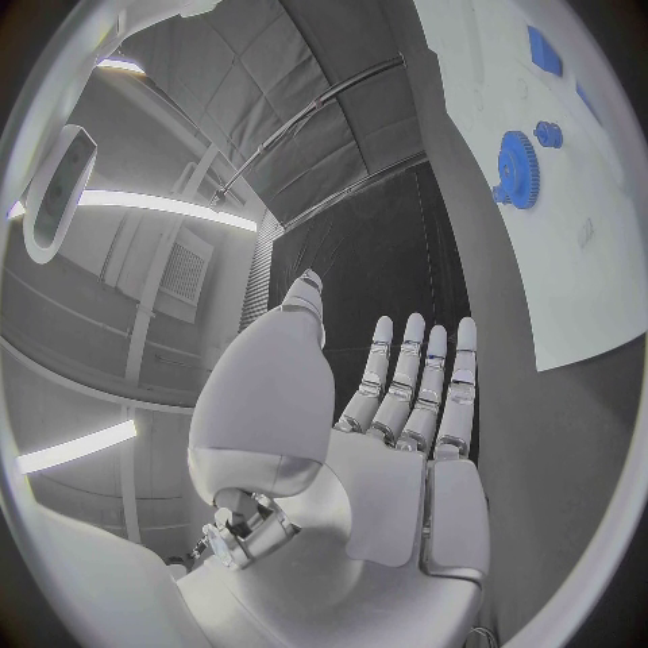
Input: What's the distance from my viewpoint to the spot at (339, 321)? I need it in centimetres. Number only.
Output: 90
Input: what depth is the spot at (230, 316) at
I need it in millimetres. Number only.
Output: 1623
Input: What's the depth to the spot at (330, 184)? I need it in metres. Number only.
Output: 1.10
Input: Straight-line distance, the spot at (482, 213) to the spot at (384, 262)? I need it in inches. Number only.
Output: 24
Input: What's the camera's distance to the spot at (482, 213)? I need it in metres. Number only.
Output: 0.21
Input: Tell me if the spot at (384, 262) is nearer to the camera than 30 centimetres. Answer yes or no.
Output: No.
